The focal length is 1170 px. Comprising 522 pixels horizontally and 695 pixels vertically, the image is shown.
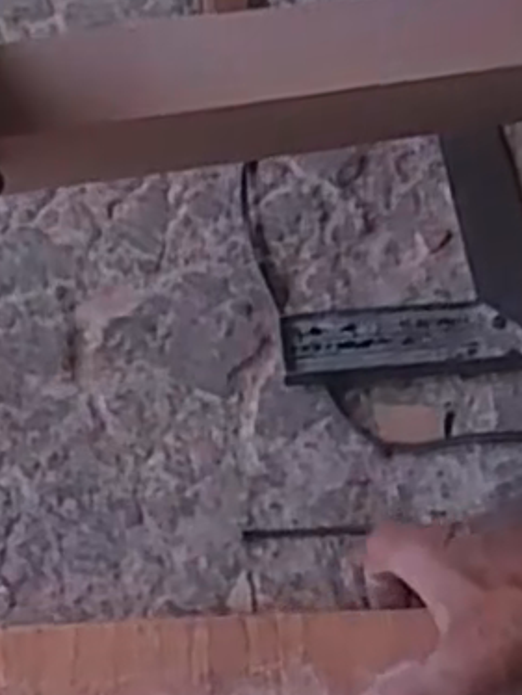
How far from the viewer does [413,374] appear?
0.649 m

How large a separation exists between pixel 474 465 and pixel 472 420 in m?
0.028

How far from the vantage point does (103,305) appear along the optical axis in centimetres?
67.9

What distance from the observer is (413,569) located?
19.55 inches

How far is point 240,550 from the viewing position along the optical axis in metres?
0.598

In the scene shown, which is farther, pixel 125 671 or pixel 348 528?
pixel 348 528

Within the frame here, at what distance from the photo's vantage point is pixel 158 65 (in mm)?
345

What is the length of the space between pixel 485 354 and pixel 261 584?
0.181 metres

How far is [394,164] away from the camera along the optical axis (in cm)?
73.4

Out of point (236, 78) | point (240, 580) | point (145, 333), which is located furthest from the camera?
point (145, 333)

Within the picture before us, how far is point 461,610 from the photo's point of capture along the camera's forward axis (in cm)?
45.7

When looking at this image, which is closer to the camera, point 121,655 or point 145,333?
point 121,655

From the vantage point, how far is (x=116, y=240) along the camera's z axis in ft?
2.308

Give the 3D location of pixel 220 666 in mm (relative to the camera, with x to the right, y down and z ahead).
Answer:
(-18, 140, 506)

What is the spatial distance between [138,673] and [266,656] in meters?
0.057

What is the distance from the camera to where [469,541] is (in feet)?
1.564

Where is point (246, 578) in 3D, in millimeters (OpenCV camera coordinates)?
(-8, 119, 592)

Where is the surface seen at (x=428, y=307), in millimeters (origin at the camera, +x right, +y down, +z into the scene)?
(95, -22, 665)

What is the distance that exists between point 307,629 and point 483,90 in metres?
0.254

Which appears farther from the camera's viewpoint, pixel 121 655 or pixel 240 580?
pixel 240 580

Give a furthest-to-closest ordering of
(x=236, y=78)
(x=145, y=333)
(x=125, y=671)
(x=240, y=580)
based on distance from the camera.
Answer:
(x=145, y=333) > (x=240, y=580) > (x=125, y=671) > (x=236, y=78)

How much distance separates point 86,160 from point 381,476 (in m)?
0.308

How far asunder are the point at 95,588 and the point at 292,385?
0.155 m
